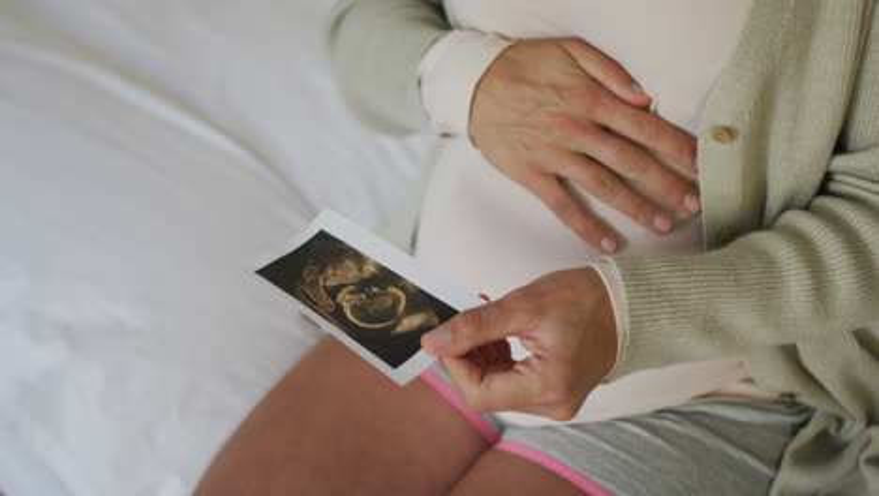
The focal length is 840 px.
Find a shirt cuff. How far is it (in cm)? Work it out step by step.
Position in the image: (615, 305)
Endpoints: (607, 258), (613, 374)
Apparent size = √((613 - 607)² + (374 - 258)²) = 116 px
Real size ≈ 6.5 cm
Distance = focal length × real size / apparent size = 840 × 6.5 / 116 = 47.1 cm
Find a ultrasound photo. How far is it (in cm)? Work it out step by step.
Position in the image: (361, 294)
Endpoints: (295, 247), (431, 359)
Apparent size = √((431 - 295)² + (359 - 247)²) = 176 px
Real size ≈ 11.1 cm
Distance = focal length × real size / apparent size = 840 × 11.1 / 176 = 53.0 cm
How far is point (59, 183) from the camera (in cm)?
76.3
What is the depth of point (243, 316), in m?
0.713
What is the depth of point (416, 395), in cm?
58.6
